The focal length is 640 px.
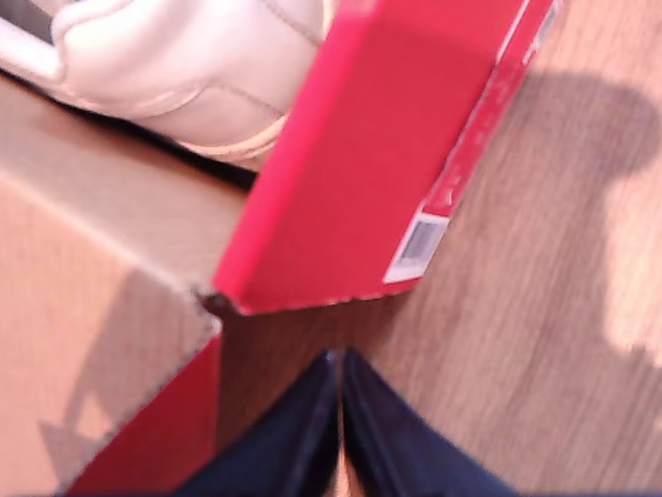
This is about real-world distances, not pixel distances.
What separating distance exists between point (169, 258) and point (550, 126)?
0.13 meters

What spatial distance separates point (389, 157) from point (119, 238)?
0.172 ft

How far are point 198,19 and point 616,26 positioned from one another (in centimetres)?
12.0

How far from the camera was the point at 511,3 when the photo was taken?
0.469 feet

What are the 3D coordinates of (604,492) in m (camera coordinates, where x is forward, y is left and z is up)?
(0.183, -0.077, -0.068)

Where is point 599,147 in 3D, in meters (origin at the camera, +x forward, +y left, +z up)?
(0.186, -0.077, 0.029)

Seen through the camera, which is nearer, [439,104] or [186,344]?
[186,344]

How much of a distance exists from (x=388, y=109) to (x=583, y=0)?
0.362ft

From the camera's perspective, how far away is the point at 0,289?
0.13 m

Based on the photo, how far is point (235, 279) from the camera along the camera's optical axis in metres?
0.10

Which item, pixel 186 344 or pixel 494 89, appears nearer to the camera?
pixel 186 344

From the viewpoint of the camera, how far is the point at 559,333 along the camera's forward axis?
189mm

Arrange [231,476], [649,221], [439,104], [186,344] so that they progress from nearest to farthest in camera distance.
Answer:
[231,476]
[186,344]
[439,104]
[649,221]

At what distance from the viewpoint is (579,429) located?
18.6 cm

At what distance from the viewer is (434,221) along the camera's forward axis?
0.18 meters

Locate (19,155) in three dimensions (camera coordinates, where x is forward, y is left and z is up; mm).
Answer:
(130, 63, 19)

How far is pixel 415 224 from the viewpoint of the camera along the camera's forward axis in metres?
0.16

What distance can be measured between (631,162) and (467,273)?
0.06m

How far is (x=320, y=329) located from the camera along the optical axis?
21.7 cm

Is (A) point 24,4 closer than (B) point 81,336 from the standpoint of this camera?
No

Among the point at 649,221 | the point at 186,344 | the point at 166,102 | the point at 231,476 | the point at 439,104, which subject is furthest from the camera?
the point at 649,221

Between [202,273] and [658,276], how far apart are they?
133 mm

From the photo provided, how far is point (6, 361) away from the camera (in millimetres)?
146
